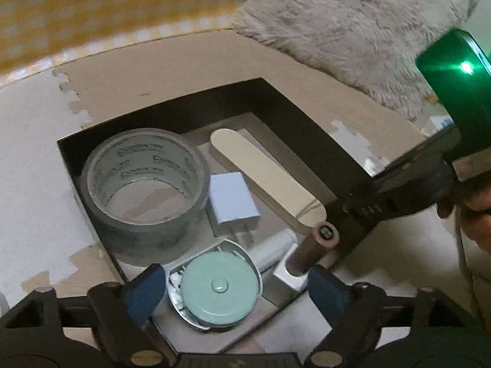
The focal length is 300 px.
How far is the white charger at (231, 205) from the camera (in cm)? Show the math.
Physical size ≈ 5.0 cm
Opposite edges: (226, 173), (237, 232)
Size in pixels = sqrt((237 - 226)^2 + (232 - 173)^2) = 60 px
Depth = focal length * physical size / size in pixels = 300 * 5.0 / 60 = 25.0 cm
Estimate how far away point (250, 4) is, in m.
0.46
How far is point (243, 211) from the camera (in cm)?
23.7
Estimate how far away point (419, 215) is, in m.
0.31
